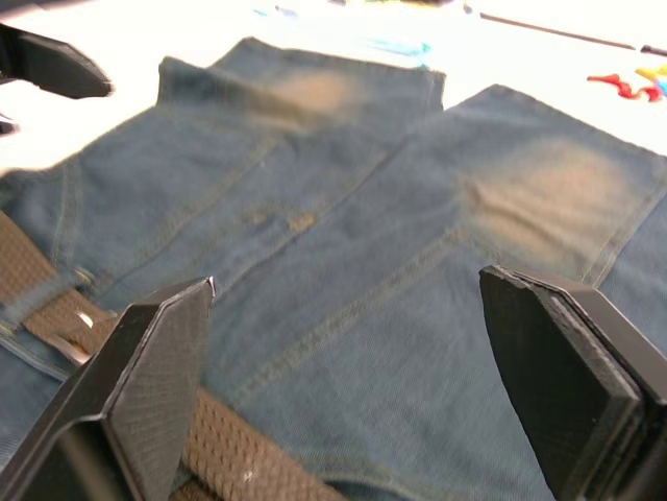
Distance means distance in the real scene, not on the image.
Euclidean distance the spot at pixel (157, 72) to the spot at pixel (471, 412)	42 cm.
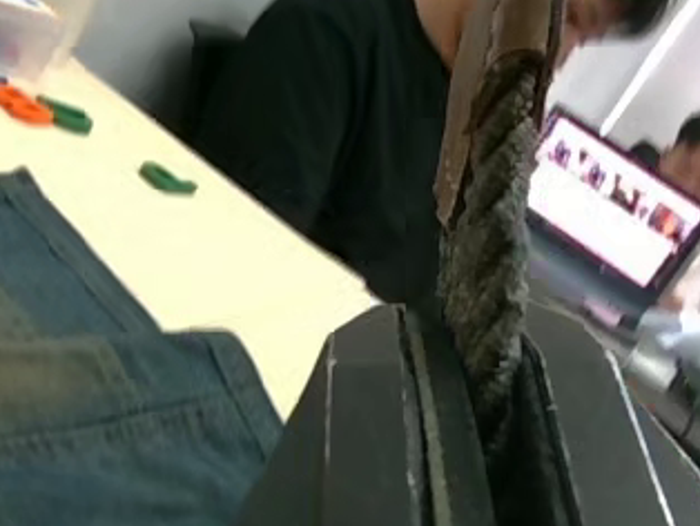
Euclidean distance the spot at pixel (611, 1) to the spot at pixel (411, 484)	92 cm.
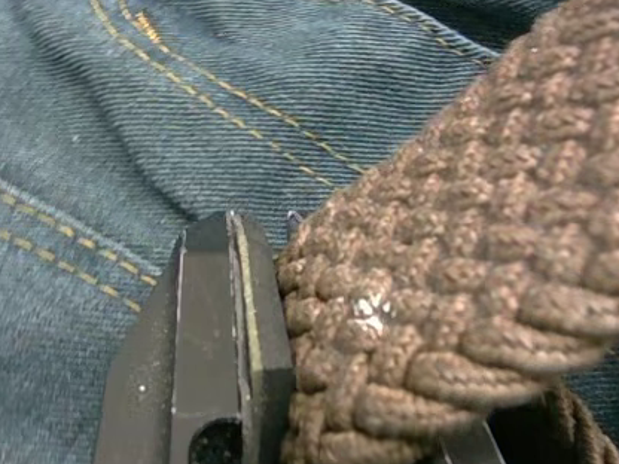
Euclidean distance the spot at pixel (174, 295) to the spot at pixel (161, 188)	5 cm.
